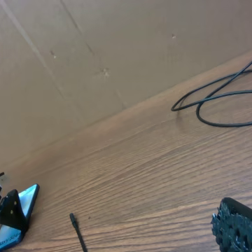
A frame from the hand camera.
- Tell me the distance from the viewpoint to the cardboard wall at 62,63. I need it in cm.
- 60.8 cm
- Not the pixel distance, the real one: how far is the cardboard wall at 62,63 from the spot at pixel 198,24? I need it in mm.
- 353 mm
